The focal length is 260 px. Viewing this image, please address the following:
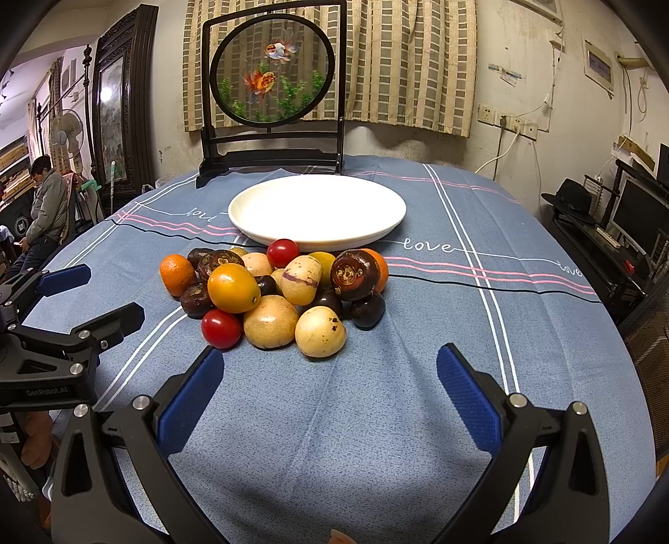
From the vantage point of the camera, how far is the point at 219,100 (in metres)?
0.48

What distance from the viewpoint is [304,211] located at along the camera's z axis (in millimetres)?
393

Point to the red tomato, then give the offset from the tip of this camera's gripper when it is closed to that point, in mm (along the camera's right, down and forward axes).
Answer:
(221, 329), offset (-85, 6, 51)

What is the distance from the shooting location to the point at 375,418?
145 millimetres

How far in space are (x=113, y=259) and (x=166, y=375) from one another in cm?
25.7

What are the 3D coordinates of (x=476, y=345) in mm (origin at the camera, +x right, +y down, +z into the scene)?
(122, 61, 186)

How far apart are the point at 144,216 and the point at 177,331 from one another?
1.090 ft

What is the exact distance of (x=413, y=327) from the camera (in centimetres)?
20.8

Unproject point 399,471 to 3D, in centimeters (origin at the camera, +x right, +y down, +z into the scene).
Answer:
(4.0, 11.6, 11.4)

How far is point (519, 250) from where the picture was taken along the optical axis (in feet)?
1.00

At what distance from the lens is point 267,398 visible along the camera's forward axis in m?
0.16

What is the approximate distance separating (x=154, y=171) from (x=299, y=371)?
5.961 ft

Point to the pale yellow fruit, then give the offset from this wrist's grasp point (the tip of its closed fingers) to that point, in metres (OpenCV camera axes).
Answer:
(320, 331), offset (-0.008, 0.003, 0.043)

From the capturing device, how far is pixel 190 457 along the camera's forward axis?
112 mm

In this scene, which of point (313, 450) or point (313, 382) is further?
point (313, 382)

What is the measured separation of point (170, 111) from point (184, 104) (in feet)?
0.71

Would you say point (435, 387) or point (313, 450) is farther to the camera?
point (435, 387)

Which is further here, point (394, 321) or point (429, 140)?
point (429, 140)

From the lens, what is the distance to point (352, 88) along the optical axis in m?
0.91
